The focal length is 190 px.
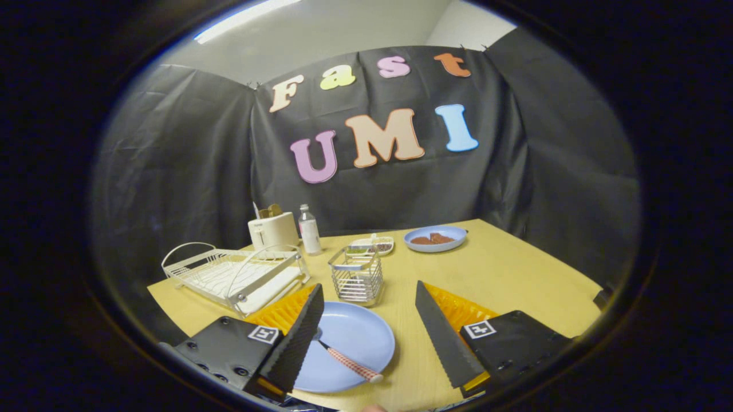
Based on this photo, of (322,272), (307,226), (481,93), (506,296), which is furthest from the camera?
(481,93)

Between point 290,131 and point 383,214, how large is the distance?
795mm

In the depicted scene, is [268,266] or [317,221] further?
[317,221]

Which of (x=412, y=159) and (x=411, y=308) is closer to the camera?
(x=411, y=308)

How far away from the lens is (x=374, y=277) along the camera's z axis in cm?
31.6

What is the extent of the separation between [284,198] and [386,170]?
0.618 meters

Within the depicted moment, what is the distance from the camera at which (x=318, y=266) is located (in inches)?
20.17

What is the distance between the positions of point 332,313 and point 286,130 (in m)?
1.136

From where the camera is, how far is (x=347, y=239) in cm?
80.3

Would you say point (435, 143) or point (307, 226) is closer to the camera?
point (307, 226)

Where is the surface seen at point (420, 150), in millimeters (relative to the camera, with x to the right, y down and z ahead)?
(232, -351, 839)

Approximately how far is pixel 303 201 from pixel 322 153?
33.1cm

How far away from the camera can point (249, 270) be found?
0.469m

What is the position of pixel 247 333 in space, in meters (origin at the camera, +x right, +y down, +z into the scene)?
(-0.059, 0.065, 0.055)

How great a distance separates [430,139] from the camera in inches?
32.32

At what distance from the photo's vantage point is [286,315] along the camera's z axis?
0.295 ft

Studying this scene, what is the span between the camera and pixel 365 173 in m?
0.919

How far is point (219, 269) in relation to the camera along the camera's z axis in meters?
0.468

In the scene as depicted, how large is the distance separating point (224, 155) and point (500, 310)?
136.2 cm

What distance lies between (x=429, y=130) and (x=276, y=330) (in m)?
0.976

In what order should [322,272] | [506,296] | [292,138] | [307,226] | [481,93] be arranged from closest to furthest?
[506,296]
[322,272]
[307,226]
[481,93]
[292,138]

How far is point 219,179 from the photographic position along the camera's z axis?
78.2cm

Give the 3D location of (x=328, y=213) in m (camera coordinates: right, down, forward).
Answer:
(-0.233, -0.002, 1.003)
